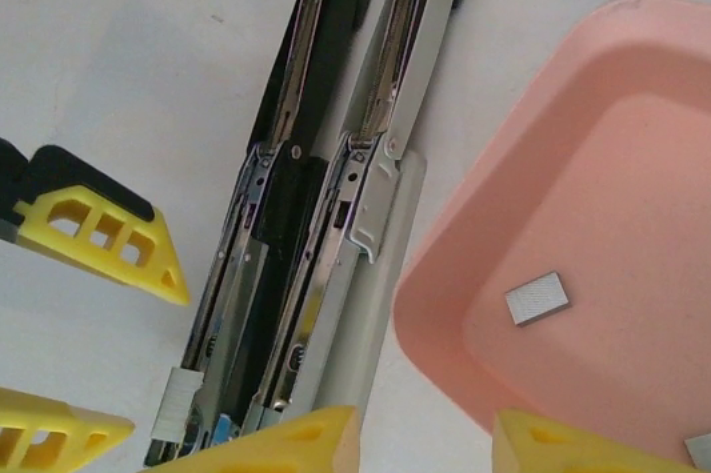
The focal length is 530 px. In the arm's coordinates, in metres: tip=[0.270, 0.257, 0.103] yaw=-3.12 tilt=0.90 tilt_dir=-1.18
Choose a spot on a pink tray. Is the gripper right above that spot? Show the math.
Pink tray: pixel (448, 259)
Going straight down, the gripper lands at: (537, 435)
Offset right in the picture ≈ -0.019 m
Offset up in the picture ≈ 0.054 m
Picture right, in the arm's axes = (cos(yaw), sin(yaw)) = (cos(-3.12), sin(-3.12)) = (-1.000, -0.022)
Picture up, in the arm's axes = (-sin(yaw), cos(yaw)) = (0.022, -1.000)
Move = offset right × picture right + offset up × picture up = -0.019 × (-1.000, -0.022) + 0.054 × (0.022, -1.000) = (0.020, -0.054) m
Goal = tip + move = (0.270, 0.257) + (0.020, -0.054) = (0.290, 0.203) m
Length of the move = √(0.020² + (-0.054)²) = 0.058 m
Lined up (within 0.02 m)? 0.058 ≥ 0.02, so no
